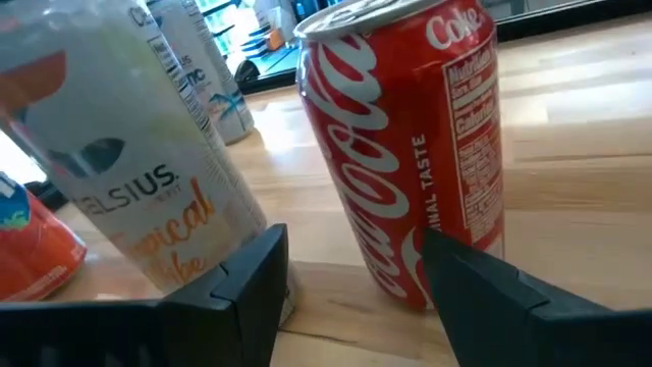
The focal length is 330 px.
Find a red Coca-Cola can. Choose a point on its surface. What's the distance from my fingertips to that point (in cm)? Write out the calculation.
Where the fingertips would meet: pixel (364, 239), depth: about 10.9 cm
Red Coca-Cola can: pixel (397, 75), depth: about 8.5 cm
Ahead = object depth - fingertip depth = 8.5 - 10.9 = -2.4 cm
Right of the fingertips: about 0.6 cm
Down from the fingertips: about -4.6 cm
Total distance = sqrt(ahead^2 + right^2 + down^2) = sqrt((-2.4)^2 + 0.6^2 + (-4.6)^2) = 5.2 cm
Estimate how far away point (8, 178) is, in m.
0.23
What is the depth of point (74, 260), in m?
0.26
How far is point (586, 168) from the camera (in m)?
0.18
